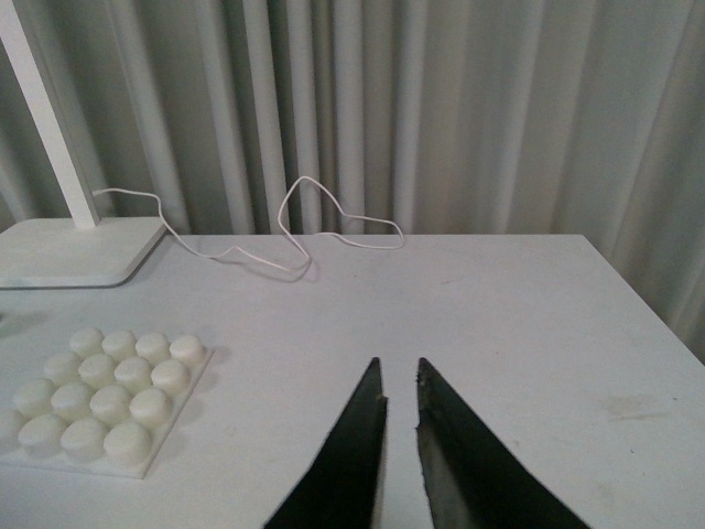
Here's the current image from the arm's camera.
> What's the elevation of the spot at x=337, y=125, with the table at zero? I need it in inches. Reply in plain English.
Its height is 5.5 inches.
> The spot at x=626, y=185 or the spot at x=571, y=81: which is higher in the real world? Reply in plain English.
The spot at x=571, y=81 is higher.
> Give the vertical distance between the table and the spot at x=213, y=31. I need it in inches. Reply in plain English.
It's 9.8 inches up.
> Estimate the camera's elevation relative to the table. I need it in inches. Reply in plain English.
The camera is at 10.7 inches.
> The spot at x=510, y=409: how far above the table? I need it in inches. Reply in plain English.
Its height is 0.0 inches.
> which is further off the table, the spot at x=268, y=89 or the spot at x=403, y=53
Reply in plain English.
The spot at x=403, y=53 is higher.
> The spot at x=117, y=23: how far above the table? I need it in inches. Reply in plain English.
It's 10.2 inches up.
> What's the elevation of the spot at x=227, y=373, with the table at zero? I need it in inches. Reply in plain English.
Its height is 0.0 inches.
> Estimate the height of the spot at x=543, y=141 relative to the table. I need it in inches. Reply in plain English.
Its height is 4.5 inches.
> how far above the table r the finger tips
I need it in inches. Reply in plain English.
The drop is 7.9 inches.
